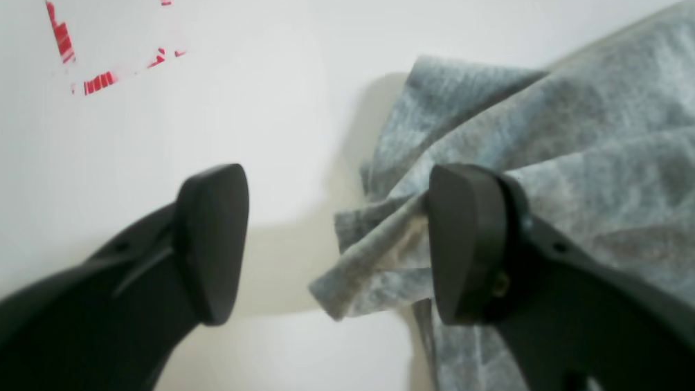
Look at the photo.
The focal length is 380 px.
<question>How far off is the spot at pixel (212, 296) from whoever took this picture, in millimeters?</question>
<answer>Around 88 millimeters.</answer>
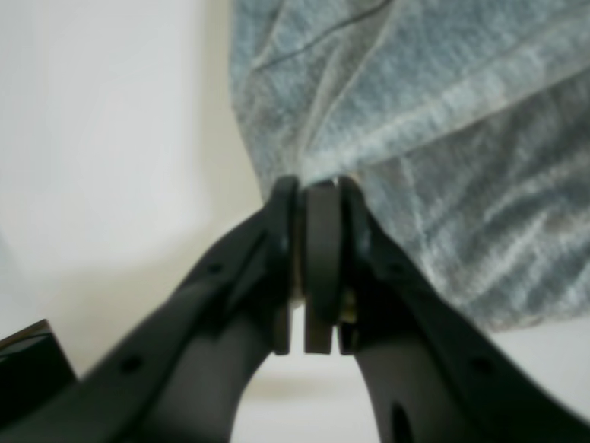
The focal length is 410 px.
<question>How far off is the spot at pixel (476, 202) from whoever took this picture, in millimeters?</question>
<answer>Around 140 millimeters.</answer>
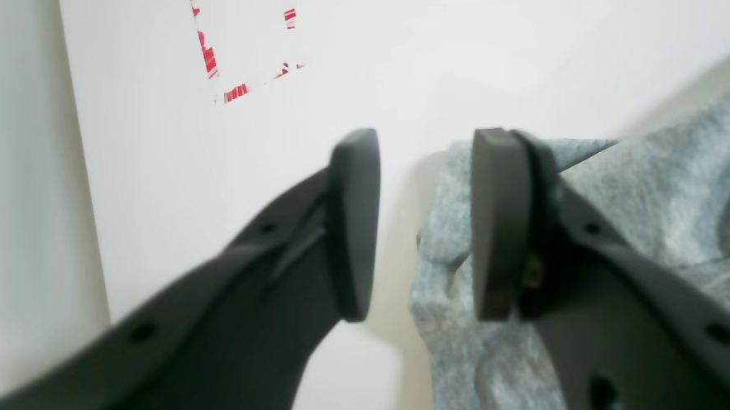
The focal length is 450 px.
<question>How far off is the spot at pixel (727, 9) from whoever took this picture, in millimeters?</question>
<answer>Around 185 millimeters.</answer>
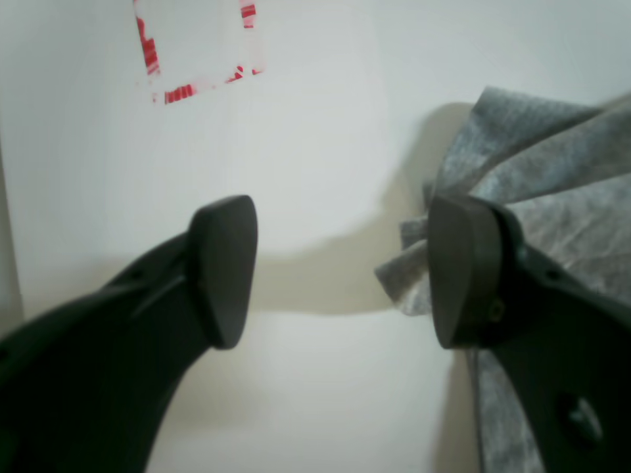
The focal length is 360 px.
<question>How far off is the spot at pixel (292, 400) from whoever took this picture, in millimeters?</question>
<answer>Around 207 millimeters.</answer>
